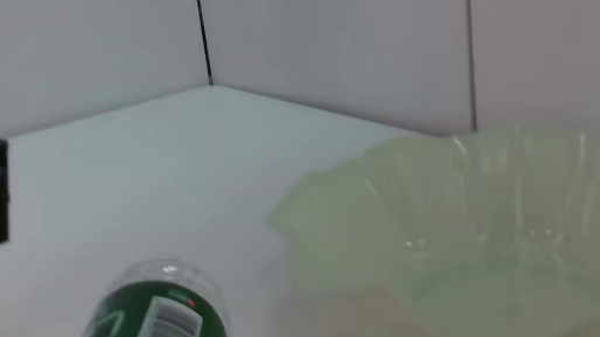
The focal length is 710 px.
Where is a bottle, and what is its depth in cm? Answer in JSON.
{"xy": [157, 329], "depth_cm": 26.2}
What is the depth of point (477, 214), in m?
0.404
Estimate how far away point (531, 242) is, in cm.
38.8
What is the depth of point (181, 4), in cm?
85.7
